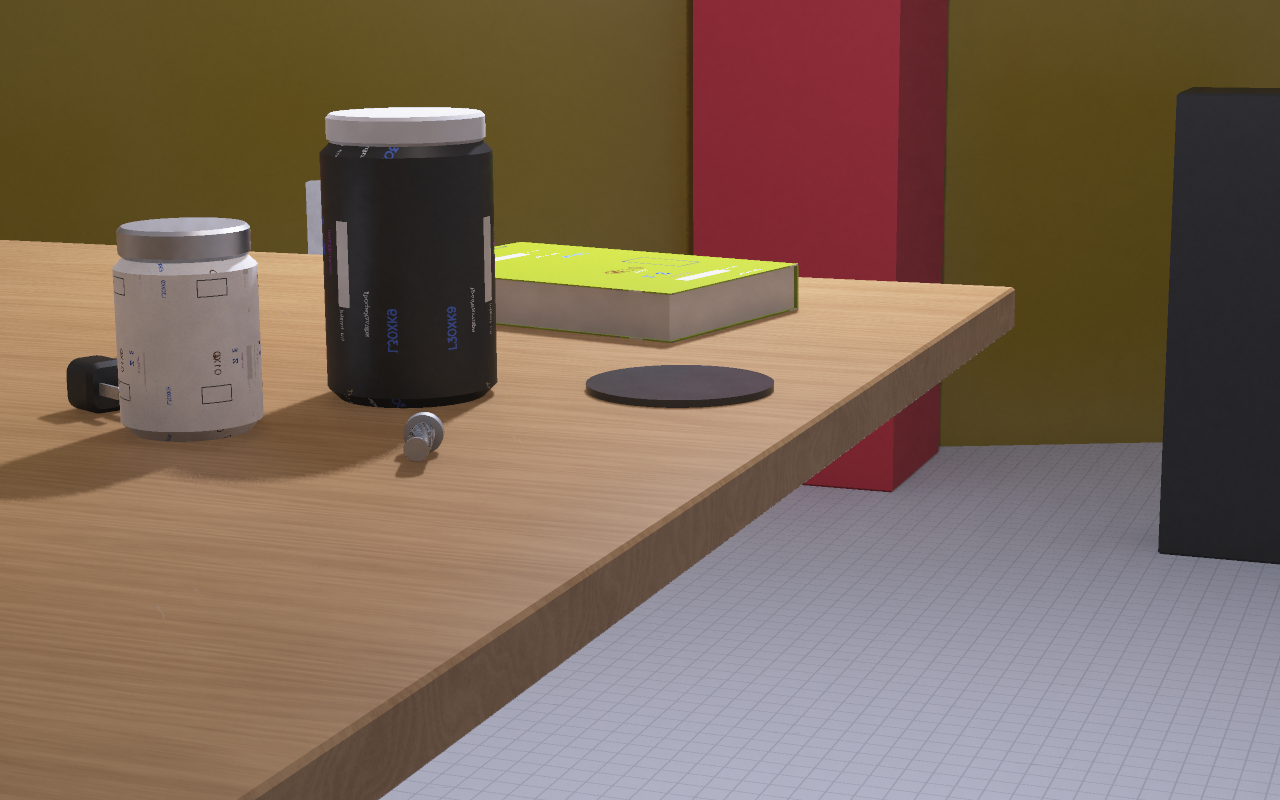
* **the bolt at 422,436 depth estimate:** 3.2 ft
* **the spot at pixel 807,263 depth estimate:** 12.2 ft
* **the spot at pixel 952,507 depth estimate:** 11.9 ft
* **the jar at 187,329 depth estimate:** 3.4 ft
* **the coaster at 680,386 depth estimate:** 3.8 ft
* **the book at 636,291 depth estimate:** 4.3 ft
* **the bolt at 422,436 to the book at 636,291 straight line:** 1.2 ft
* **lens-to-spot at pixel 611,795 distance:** 7.8 ft
